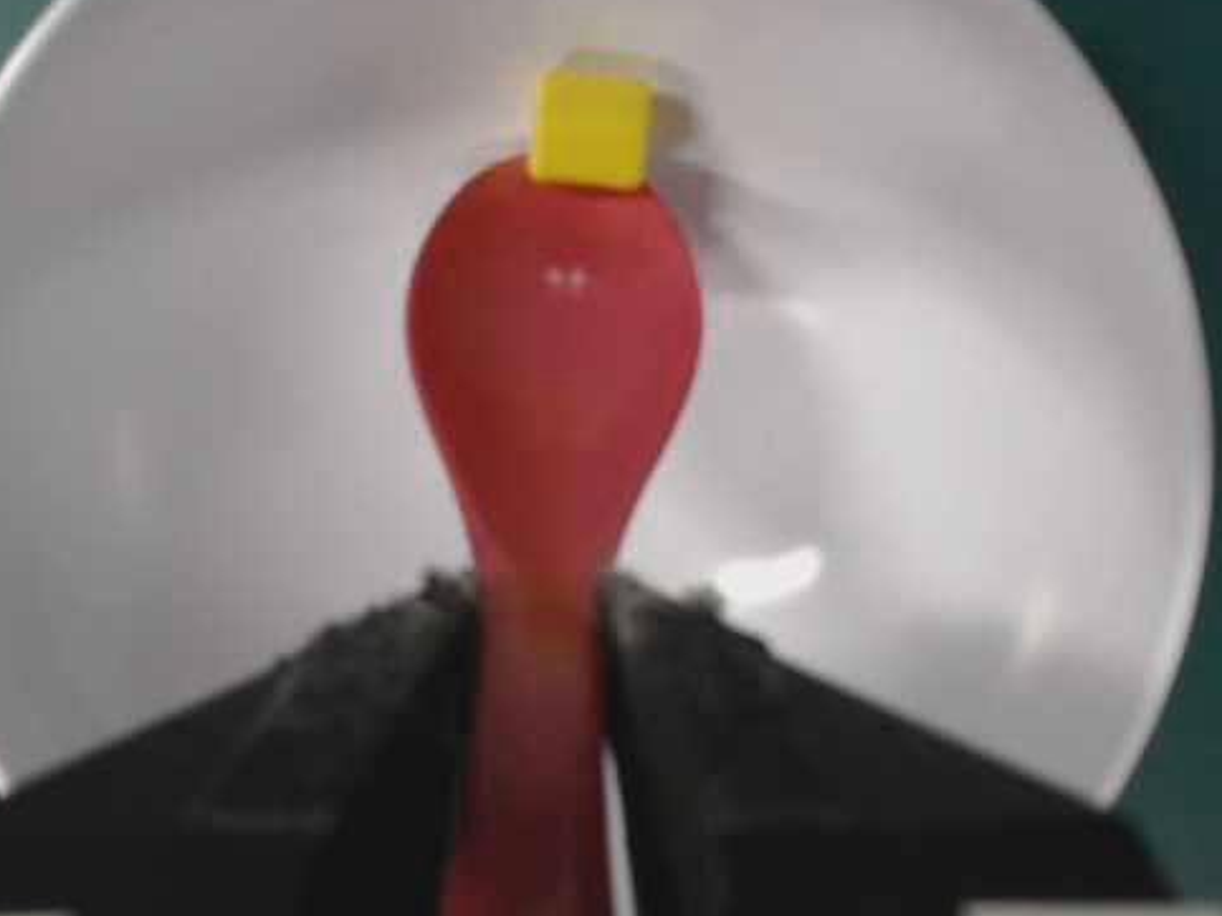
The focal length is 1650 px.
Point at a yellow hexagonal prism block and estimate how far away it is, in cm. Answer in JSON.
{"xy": [593, 122], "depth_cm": 19.4}
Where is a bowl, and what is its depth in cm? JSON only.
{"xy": [148, 431], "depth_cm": 23.1}
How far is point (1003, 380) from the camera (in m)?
0.221
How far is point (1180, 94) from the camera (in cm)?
24.4
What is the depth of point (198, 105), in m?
0.214
